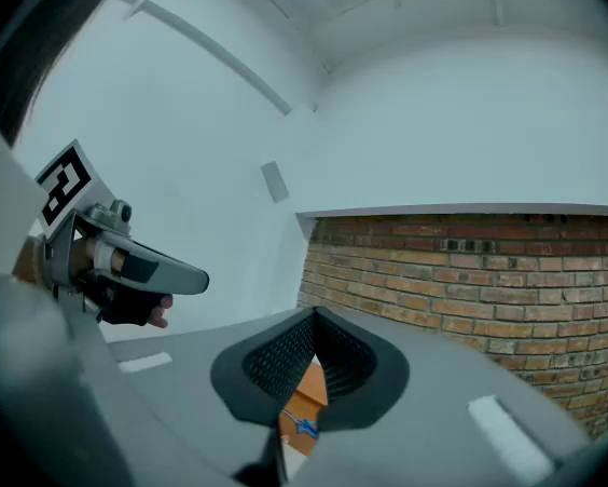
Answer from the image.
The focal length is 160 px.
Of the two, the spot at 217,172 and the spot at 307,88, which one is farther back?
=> The spot at 307,88 is farther.
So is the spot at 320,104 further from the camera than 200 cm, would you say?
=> no
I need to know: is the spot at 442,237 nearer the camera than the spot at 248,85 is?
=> yes
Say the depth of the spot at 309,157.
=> I'd estimate 94.4 cm.
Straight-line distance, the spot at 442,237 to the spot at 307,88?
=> Roughly 143.3 cm in a straight line.
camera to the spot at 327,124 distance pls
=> 93.2 cm, roughly.
